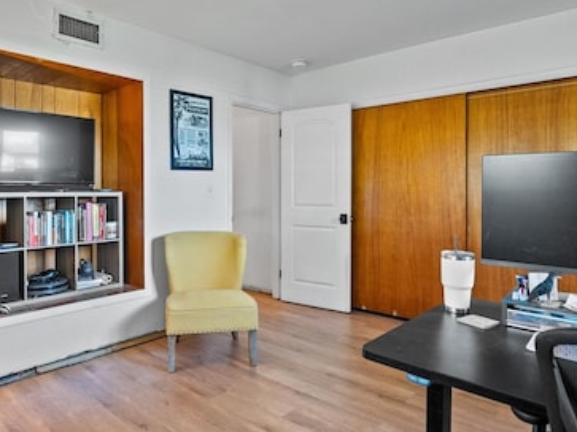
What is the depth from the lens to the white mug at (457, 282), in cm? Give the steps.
Edge pixels: (457, 249), (457, 314)
Physical size parallel to the image plane ≈ 24.1 cm
Size in the image = 314 - 249 = 65 px
Focal length ≈ 420 px
Depth = focal length · physical size / size in the image = 420 · 24.1 / 65 = 155.7 cm
